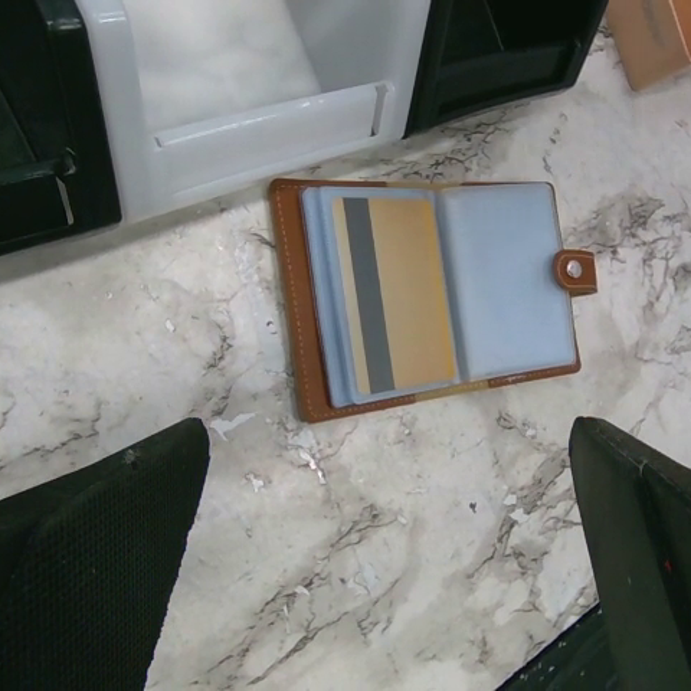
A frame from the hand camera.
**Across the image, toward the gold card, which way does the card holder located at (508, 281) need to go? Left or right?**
left

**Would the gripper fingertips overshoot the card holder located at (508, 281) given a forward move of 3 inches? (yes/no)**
no

